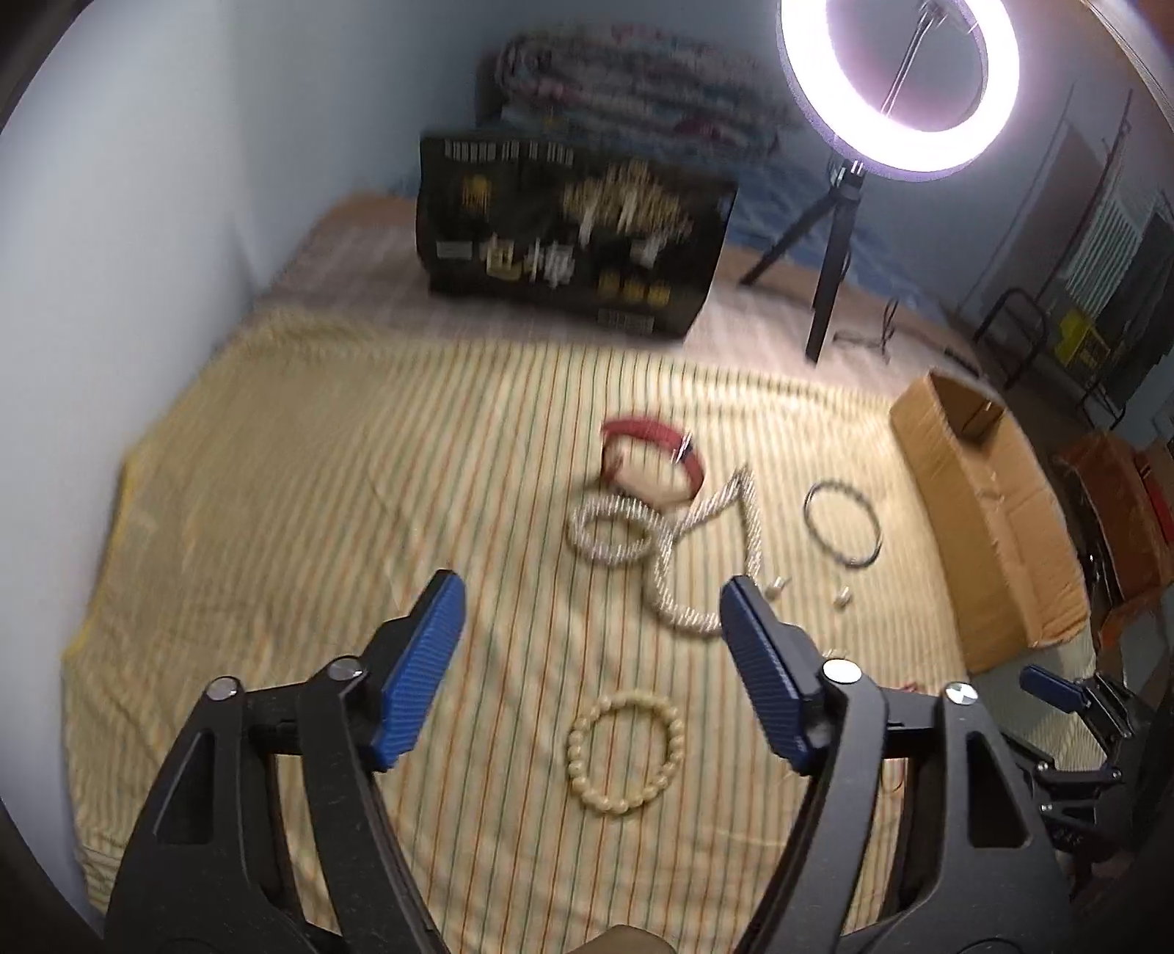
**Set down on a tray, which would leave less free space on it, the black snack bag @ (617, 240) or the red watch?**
the black snack bag

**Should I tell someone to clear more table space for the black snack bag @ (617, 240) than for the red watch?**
yes

